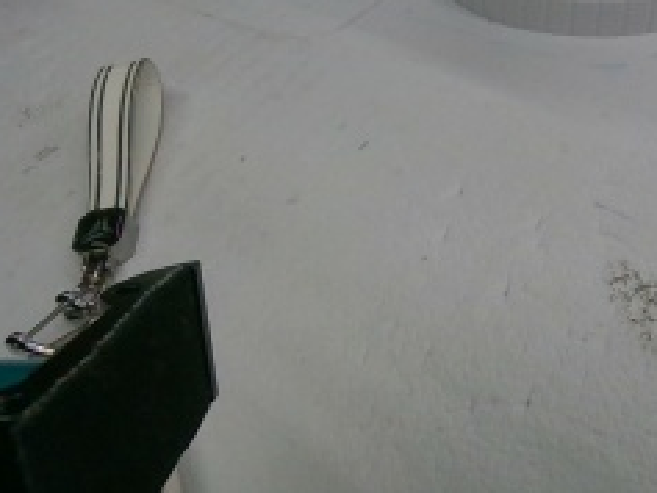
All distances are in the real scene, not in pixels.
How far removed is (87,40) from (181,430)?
0.267 meters

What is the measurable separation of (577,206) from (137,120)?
6.23 inches

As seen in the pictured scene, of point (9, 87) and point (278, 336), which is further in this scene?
point (9, 87)

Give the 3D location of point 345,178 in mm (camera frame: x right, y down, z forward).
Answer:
(6, -23, 207)

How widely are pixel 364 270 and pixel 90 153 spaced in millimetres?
110

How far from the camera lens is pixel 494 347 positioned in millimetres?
153

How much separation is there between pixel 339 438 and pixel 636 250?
0.317 ft

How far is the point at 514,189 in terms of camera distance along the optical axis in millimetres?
186

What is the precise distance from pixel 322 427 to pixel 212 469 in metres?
0.028

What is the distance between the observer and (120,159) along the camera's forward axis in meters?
0.220

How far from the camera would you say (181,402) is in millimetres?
88

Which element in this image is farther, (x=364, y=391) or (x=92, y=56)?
(x=92, y=56)

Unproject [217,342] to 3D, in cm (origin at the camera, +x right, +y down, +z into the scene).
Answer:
(-3.0, 2.7, 17.6)

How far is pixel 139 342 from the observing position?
0.079 m

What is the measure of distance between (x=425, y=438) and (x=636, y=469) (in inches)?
1.91

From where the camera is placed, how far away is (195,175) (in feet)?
0.737

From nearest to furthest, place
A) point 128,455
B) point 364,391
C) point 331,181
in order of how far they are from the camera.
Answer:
point 128,455 → point 364,391 → point 331,181

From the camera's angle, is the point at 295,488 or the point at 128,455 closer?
the point at 128,455

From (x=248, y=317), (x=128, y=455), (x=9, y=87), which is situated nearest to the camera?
(x=128, y=455)

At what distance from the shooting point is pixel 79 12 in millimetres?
328

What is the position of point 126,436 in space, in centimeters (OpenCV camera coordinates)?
(-2.3, 2.2, 7.5)

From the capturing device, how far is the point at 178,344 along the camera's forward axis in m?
0.088

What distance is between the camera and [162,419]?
0.083m
